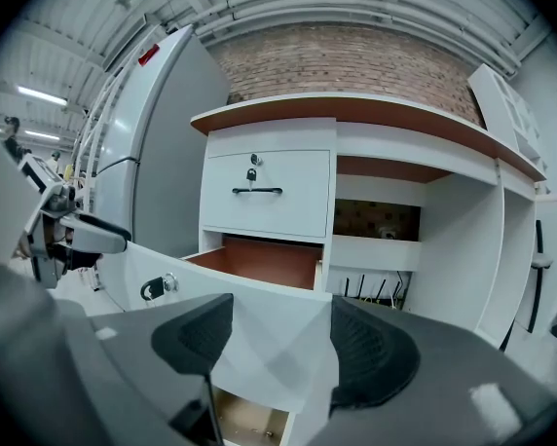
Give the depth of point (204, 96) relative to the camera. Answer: 64.4 cm
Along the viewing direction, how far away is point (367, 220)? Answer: 72.9 cm
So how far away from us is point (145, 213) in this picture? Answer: 47.6 cm
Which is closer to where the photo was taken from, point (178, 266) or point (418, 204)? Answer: point (178, 266)
